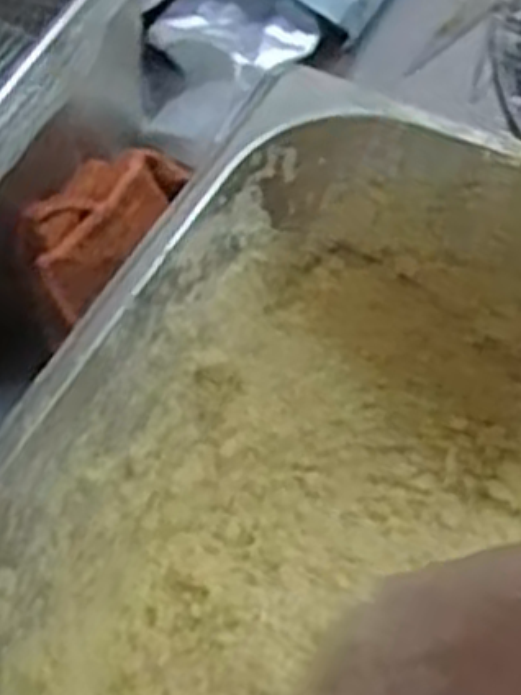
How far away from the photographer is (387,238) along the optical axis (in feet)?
1.762

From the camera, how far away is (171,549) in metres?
0.509

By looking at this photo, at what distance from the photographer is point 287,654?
472mm

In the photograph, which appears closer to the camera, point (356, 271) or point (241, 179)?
point (241, 179)

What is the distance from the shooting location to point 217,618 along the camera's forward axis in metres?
0.488

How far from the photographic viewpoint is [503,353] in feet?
1.807

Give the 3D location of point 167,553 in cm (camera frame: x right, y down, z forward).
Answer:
(-3.9, 8.6, 50.9)

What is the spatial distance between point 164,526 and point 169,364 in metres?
0.069

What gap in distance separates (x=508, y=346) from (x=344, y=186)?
10.5cm

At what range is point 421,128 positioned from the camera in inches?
19.27

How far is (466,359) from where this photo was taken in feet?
1.811

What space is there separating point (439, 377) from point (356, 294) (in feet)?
0.174

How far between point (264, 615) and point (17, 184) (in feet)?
0.777

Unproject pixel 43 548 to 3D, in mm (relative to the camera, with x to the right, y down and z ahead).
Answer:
(-79, 73, 447)

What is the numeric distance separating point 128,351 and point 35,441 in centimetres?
5.6

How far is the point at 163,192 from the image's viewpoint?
0.606 meters

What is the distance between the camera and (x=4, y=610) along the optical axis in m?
0.439

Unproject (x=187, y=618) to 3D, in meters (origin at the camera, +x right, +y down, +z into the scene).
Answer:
(-0.030, 0.111, 0.499)

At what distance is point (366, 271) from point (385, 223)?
0.089 feet

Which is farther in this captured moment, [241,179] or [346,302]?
[346,302]
